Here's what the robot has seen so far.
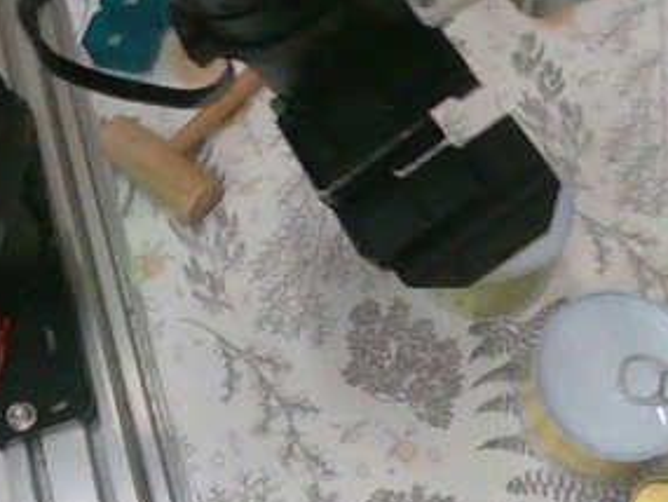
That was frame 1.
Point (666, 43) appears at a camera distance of 529 mm.
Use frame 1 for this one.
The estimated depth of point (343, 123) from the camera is 284 mm.
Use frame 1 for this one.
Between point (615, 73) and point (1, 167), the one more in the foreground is point (1, 167).
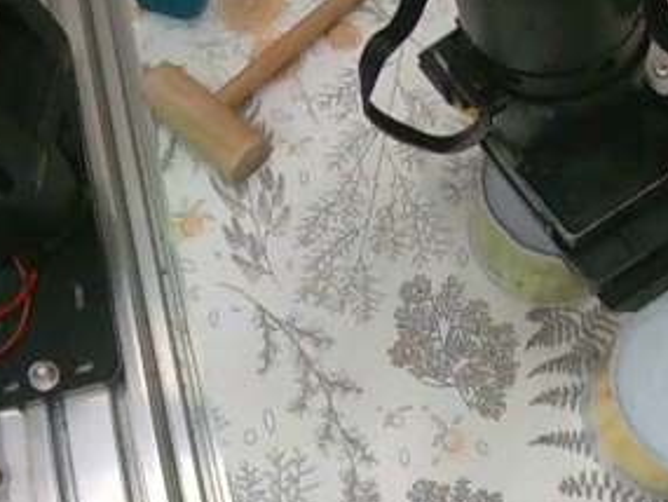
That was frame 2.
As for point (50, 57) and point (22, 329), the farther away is point (22, 329).
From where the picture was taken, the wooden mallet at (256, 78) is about 478 mm away.
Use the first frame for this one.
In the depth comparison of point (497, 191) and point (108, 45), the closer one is point (497, 191).
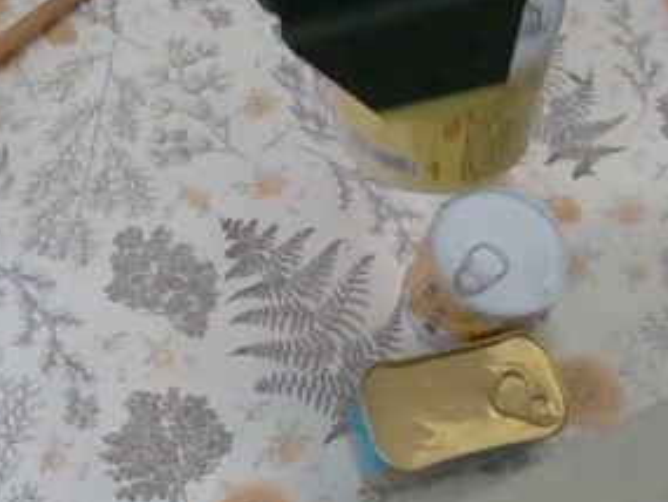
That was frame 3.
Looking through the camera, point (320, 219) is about 533 mm away.
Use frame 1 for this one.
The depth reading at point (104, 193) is 514 mm.
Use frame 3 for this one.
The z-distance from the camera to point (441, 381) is 445 mm.
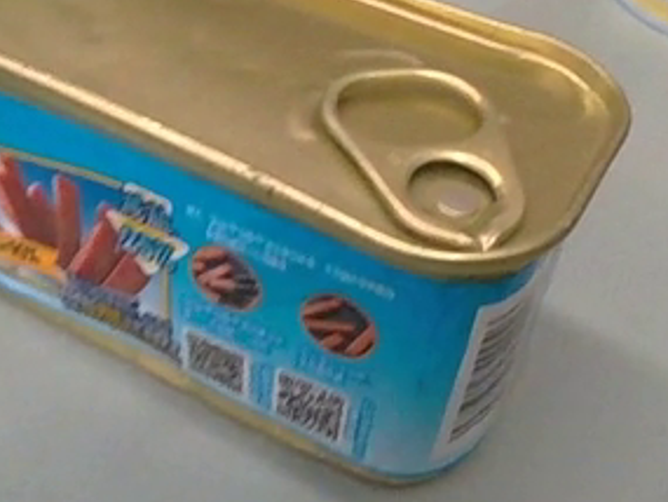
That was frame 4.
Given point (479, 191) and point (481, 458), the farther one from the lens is point (481, 458).
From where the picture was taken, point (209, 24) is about 132 mm away.
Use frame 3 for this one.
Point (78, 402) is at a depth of 462 mm.
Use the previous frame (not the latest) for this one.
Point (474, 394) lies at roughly 443 mm from the camera.
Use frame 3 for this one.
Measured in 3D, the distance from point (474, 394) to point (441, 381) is 17 mm.
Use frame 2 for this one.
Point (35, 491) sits 417 mm from the camera.
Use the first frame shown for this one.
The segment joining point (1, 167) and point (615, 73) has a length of 338 mm.
